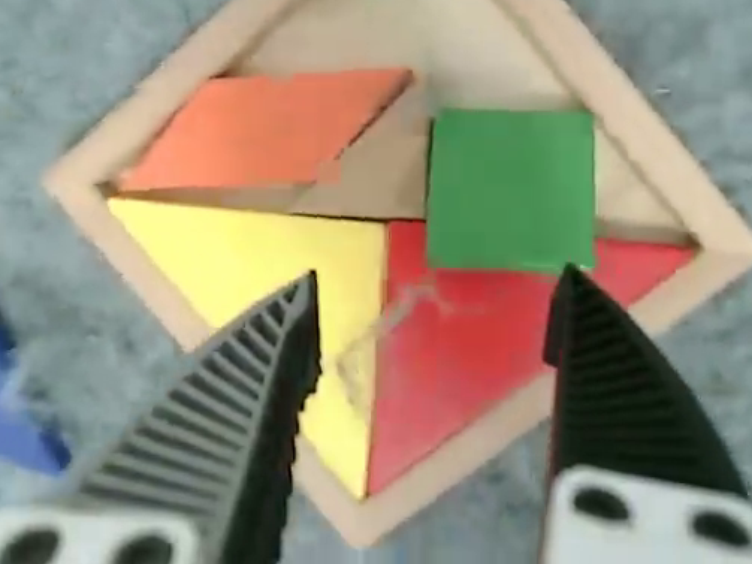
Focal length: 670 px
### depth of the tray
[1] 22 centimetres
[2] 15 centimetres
2

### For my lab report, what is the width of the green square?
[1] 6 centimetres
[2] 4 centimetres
2

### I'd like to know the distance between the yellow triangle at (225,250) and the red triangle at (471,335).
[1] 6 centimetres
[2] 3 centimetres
1

